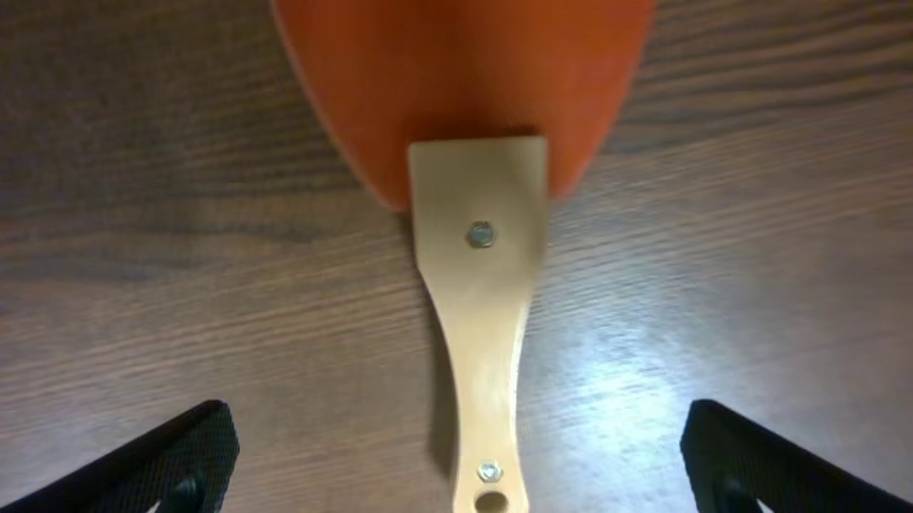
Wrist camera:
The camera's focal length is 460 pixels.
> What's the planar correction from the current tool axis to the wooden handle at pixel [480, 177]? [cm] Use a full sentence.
The alignment correction needed for the wooden handle at pixel [480, 177] in gripper coordinates is 0.7 cm right and 4.0 cm up.
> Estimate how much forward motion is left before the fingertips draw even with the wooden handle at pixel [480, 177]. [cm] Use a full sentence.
The fingertips would come level with the wooden handle at pixel [480, 177] after a forward move of 4.3 cm.
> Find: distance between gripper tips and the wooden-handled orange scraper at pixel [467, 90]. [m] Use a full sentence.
Measured at the fingertips, my distance to the wooden-handled orange scraper at pixel [467, 90] is 0.079 m.
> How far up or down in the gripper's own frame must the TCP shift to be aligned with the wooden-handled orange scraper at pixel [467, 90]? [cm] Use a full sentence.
The TCP, moving up or down in the gripper's own frame to center on the wooden-handled orange scraper at pixel [467, 90], needs to go 6.0 cm up.
